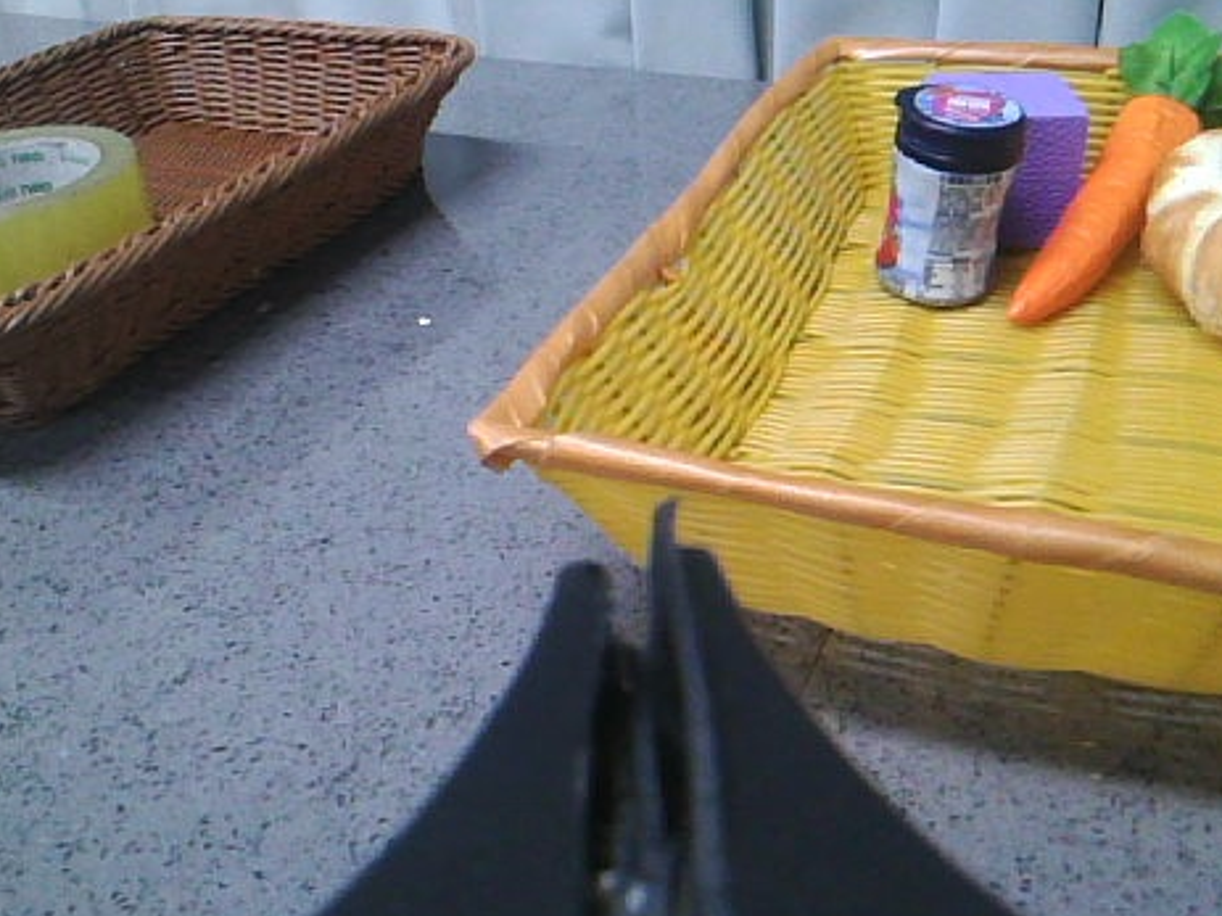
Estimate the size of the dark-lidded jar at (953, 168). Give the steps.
Real size ≈ 8.5 cm
Edges: (937, 306), (964, 88)
Size in the image = √((964 - 937)² + (306 - 88)²) = 220 px
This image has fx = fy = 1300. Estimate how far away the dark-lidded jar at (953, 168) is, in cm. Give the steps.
Depth = focal length · real size / size in the image = 1300 · 8.5 / 220 = 50.2 cm
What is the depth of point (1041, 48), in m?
0.614
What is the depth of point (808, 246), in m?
0.545
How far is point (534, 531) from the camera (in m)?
0.421
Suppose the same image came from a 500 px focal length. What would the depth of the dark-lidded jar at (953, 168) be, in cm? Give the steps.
Depth = focal length · real size / size in the image = 500 · 8.5 / 220 = 19.3 cm
